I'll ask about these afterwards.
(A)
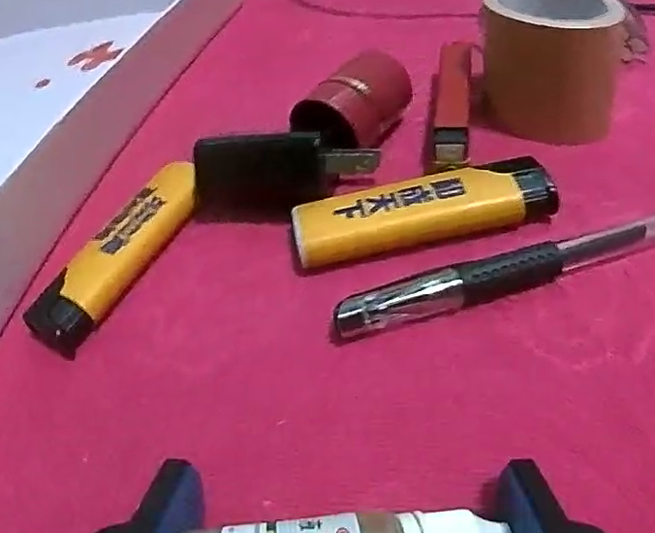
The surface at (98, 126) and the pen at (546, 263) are 17 cm apart.
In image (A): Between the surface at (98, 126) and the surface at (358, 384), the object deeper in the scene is the surface at (98, 126).
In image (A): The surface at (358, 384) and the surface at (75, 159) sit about 14 cm from each other.
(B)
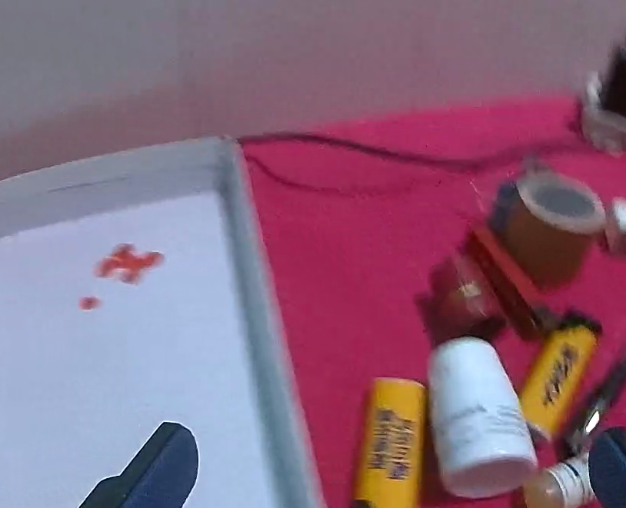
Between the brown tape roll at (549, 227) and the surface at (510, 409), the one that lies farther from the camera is the brown tape roll at (549, 227).
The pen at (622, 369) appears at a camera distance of 19 cm.
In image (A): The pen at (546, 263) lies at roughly 15 cm from the camera.
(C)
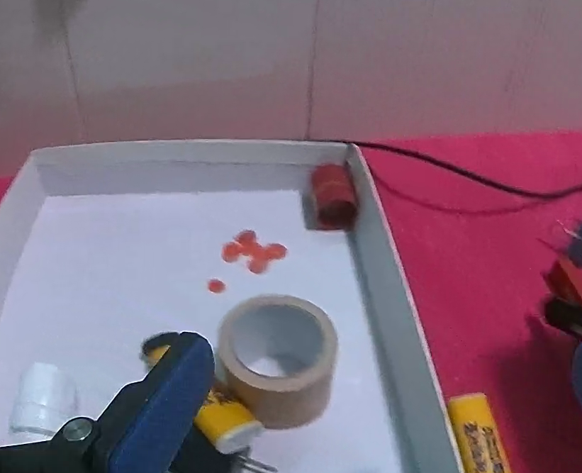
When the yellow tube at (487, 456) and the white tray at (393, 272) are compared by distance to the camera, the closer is the yellow tube.
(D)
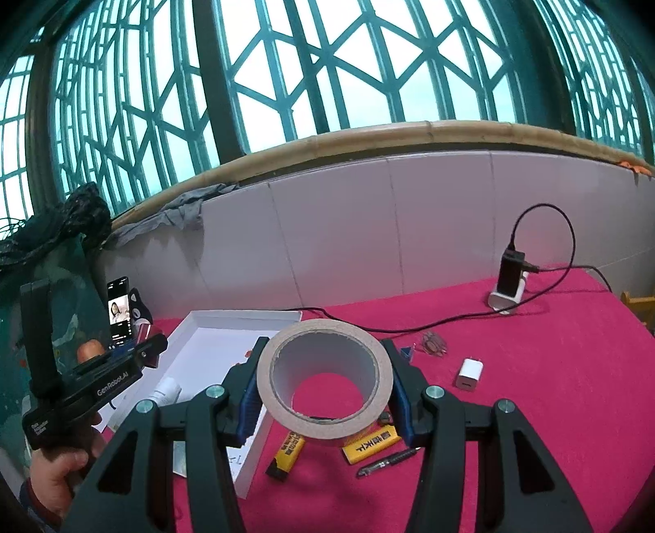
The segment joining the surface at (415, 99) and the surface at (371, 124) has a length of 14 cm.
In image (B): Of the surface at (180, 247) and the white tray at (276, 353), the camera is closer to the white tray at (276, 353).
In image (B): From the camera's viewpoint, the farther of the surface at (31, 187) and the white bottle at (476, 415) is the surface at (31, 187).
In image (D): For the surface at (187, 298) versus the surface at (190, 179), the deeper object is the surface at (187, 298).
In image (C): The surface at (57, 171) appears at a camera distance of 30 cm.
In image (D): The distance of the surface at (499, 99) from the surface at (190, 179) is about 81 cm.
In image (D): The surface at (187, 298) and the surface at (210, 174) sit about 28 cm from each other.
